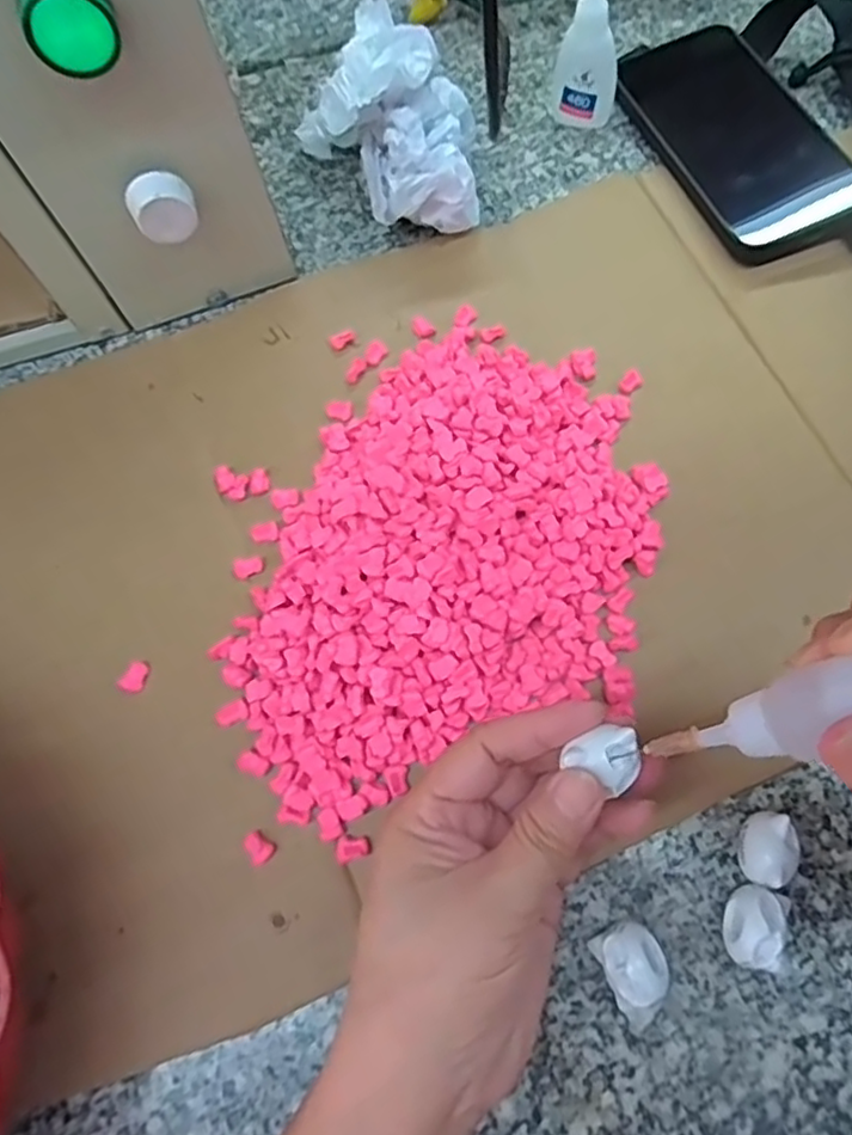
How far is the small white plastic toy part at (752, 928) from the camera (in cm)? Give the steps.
Edge pixels: (755, 884), (755, 970)
Physical span: about 3.0 cm
Span in the image = 970 - 884 = 86 px
Focal length: about 720 px
Distance from the camera = focal length * physical span / span in the image = 720 * 3.0 / 86 = 25.1 cm
